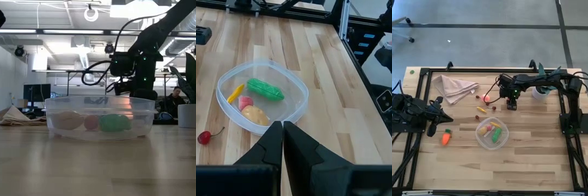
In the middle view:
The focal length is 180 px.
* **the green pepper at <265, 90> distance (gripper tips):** 286 mm
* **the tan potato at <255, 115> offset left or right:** 38 mm to the left
